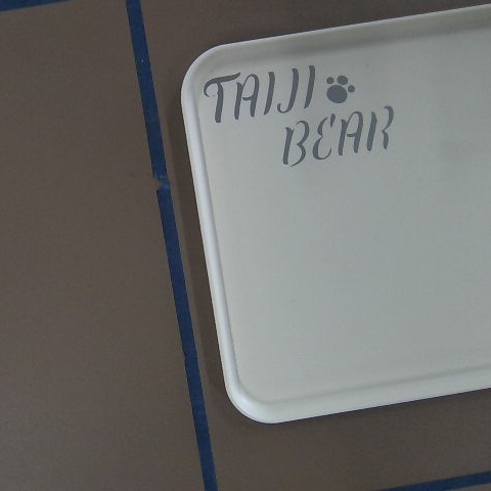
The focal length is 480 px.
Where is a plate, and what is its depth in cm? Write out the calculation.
Position in the image: (339, 287)
Edges: (337, 28), (396, 403)
Size in pixels = √((396 - 337)² + (403 - 28)²) = 380 px
Actual size ≈ 26.9 cm
Depth = focal length · actual size / size in pixels = 480 · 26.9 / 380 = 34.0 cm
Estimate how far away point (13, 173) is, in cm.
33.4
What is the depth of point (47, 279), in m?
0.342
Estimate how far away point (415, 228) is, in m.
0.341
